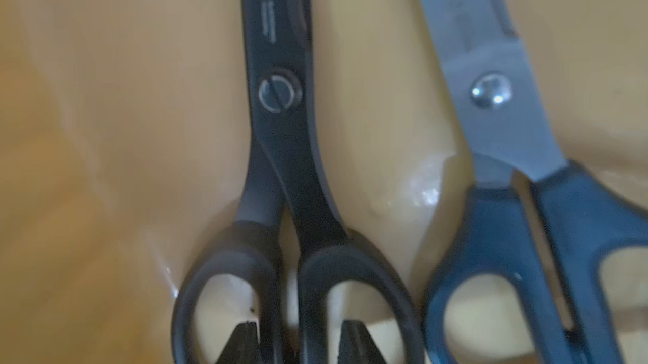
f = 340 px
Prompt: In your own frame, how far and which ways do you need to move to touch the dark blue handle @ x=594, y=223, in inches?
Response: Right: 2.6 in, then up: 1.4 in, then back: 0.1 in.

